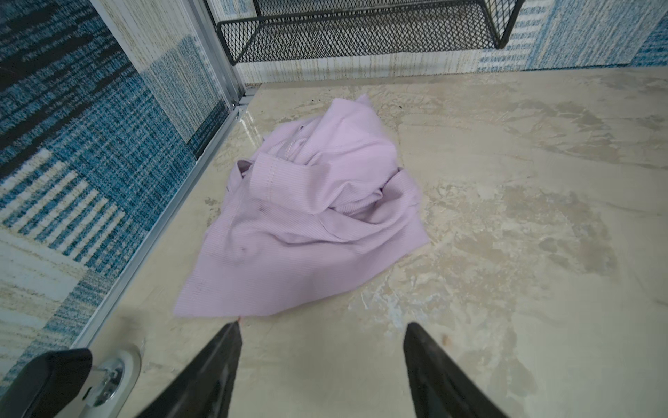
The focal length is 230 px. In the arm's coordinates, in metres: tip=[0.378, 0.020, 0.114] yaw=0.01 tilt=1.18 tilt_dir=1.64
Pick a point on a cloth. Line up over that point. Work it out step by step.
Cloth: at (310, 217)
Spot straight below the gripper: (340, 373)
Offset right in the picture ~ -0.017 m
Offset up in the picture ~ 0.099 m
Picture right, in the arm's axes = (cos(yaw), sin(yaw)) = (cos(0.01), sin(0.01)) = (1.000, 0.010)
Picture up, in the arm's axes = (-sin(yaw), cos(yaw)) = (-0.010, 1.000)
Move = offset right * picture right + offset up * picture up = -0.017 * (1.000, 0.010) + 0.099 * (-0.010, 1.000) = (-0.018, 0.099) m
Goal = tip + move = (0.378, 0.020) + (-0.018, 0.099) = (0.360, 0.119) m
Length of the move = sqrt((-0.018)**2 + 0.099**2) = 0.101 m
Lined up to begin with (within 0.02 m)? 0.101 >= 0.02, so no
